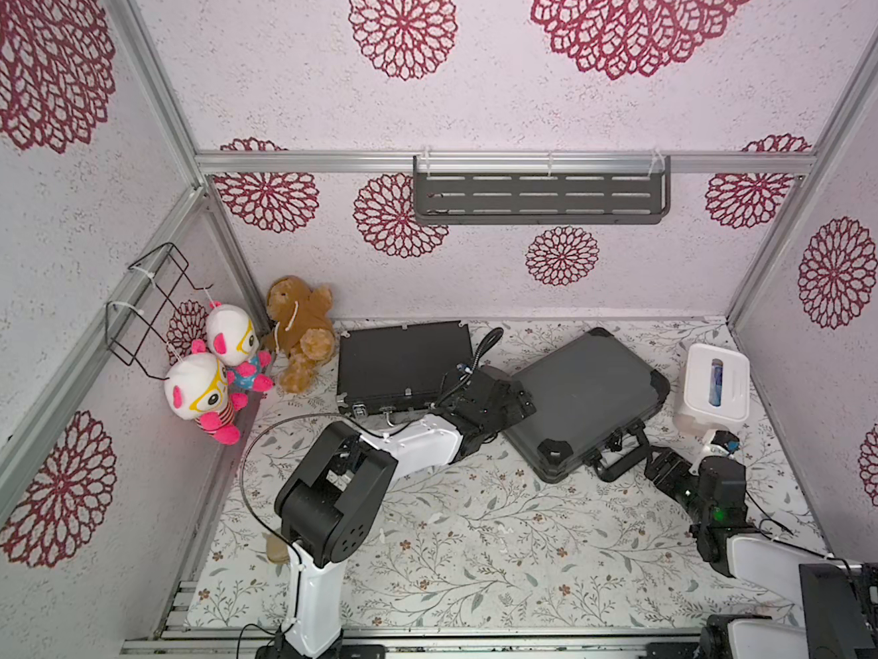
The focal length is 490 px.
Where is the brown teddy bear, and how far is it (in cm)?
(303, 335), 100.4 cm
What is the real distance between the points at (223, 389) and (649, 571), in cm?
82.7
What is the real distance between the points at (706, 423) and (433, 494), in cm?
55.5
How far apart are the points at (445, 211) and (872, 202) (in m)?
0.77
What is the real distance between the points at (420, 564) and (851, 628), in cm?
61.7
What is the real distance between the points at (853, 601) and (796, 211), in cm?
83.8
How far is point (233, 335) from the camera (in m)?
0.95
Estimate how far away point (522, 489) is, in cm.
95.4
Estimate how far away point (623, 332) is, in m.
1.22
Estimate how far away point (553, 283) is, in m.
1.21
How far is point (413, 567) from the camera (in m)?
0.86
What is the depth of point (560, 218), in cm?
95.6
